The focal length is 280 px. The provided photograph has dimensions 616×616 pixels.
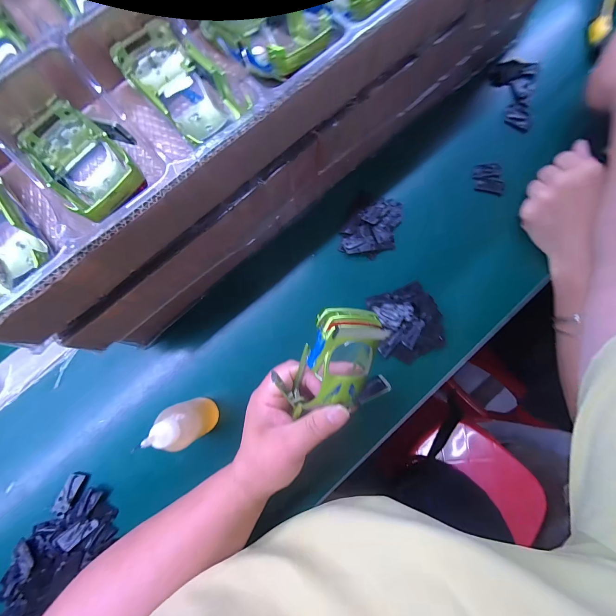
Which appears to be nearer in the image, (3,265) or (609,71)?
(3,265)

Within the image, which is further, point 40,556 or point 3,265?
point 40,556

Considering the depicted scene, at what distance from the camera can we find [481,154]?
1.160 feet

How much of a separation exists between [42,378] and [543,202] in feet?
1.883

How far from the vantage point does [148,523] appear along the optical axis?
25.8 cm

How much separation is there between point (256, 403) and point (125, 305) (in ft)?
0.453

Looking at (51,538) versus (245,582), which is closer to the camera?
(245,582)

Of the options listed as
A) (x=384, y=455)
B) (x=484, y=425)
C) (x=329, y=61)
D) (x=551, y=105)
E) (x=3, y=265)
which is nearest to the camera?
(x=329, y=61)

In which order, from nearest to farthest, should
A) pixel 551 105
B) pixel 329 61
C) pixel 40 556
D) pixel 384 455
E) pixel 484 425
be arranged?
pixel 329 61, pixel 40 556, pixel 551 105, pixel 384 455, pixel 484 425

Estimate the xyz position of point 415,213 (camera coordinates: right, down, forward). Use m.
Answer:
(0.133, -0.117, 0.347)

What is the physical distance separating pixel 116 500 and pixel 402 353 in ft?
1.132

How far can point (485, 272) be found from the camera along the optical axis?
0.336 metres

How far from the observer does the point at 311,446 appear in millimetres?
228

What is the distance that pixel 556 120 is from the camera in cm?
34.2

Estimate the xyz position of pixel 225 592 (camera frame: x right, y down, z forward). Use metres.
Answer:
(-0.061, 0.211, 0.210)

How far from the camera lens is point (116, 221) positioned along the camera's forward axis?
0.181 m

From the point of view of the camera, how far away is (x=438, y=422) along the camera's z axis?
591 mm

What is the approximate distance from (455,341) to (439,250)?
11.0 centimetres

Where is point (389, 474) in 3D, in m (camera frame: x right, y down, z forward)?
(0.151, 0.308, 0.522)

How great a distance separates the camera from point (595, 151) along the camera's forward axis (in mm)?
305

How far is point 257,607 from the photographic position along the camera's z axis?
199mm

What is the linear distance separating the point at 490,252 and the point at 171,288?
36.1 cm

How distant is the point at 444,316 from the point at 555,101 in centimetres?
30.3
